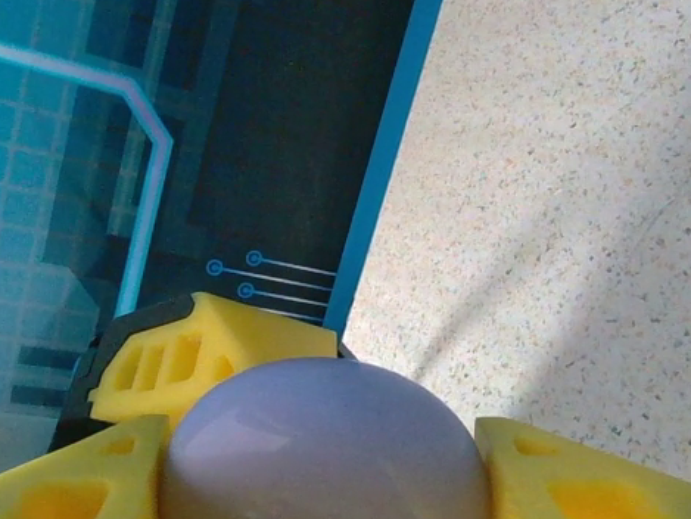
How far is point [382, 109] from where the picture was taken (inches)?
about 24.7 inches
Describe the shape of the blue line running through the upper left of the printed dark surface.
It is an angular line that runs across, bends at a corner, and then heads downward.
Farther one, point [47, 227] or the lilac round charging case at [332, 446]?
point [47, 227]
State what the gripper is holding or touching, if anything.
The gripper is holding a smooth, glossy lilac object between its yellow fingers.
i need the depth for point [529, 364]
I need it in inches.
about 13.6 inches
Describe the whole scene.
A gripper with yellow fingers is seen up close at the bottom of the view, over a pale speckled surface with soft shadows. On the left is a dark and blue mat-like surface printed with a circuit-style design and edged with a bright blue border. A smooth, rounded lilac object sits between the fingers.
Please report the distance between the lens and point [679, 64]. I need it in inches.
about 11.4 inches
